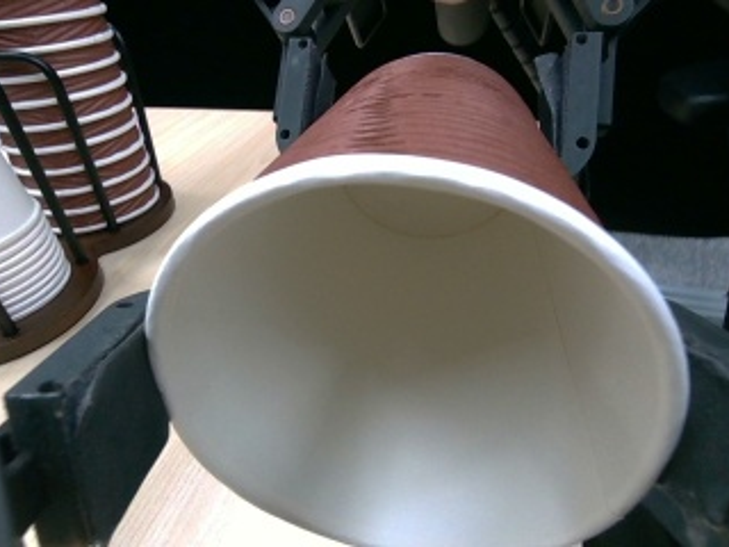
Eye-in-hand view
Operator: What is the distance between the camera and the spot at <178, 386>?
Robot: 8 cm.
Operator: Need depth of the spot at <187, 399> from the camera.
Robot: 8 cm.
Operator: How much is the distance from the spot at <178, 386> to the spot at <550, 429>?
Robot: 6 cm.
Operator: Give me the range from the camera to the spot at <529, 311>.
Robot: 11 cm.
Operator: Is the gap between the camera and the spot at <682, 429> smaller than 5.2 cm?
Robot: No.
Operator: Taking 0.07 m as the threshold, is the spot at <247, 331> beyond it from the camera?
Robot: Yes.
